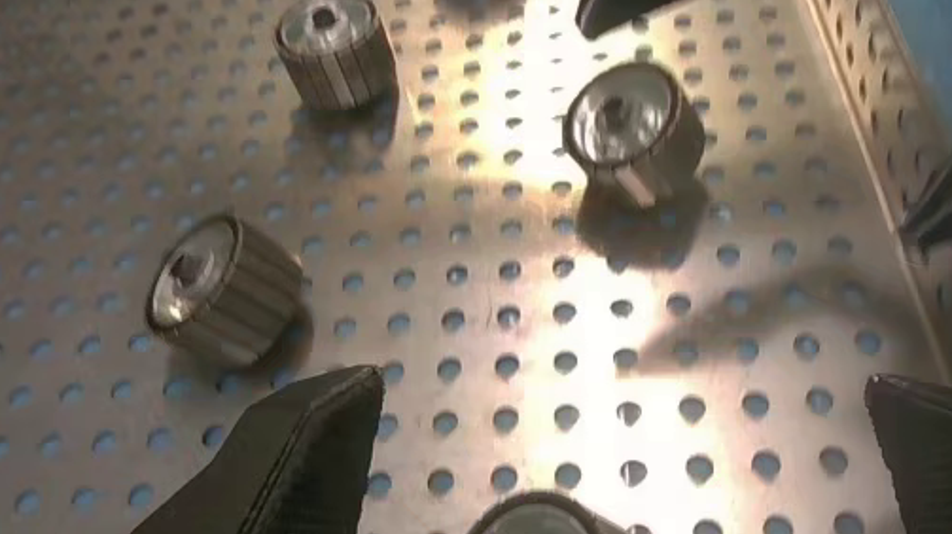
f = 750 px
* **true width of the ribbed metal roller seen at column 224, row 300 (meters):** 0.036
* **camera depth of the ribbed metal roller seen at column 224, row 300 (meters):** 0.183
